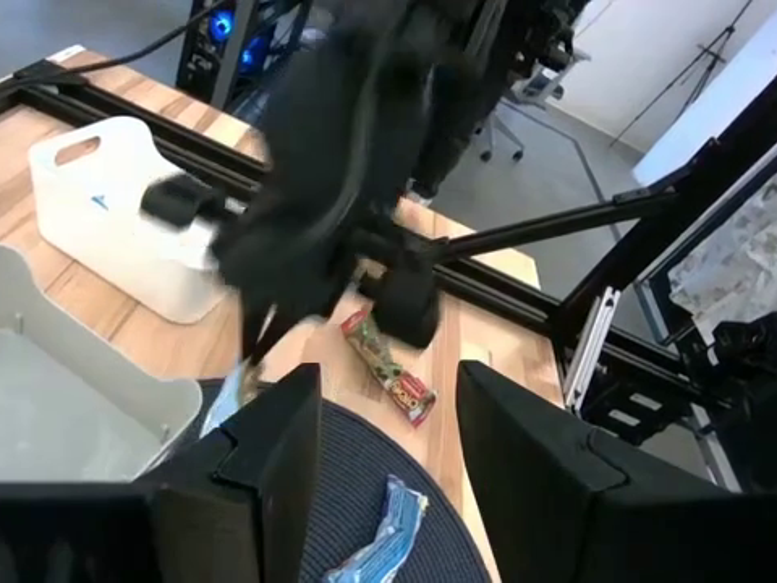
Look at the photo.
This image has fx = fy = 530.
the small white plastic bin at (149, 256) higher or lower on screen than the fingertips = higher
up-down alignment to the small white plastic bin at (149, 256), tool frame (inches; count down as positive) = 2.4
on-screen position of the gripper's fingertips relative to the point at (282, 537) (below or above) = above
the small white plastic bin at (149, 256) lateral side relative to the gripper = left
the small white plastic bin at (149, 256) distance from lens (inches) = 16.9
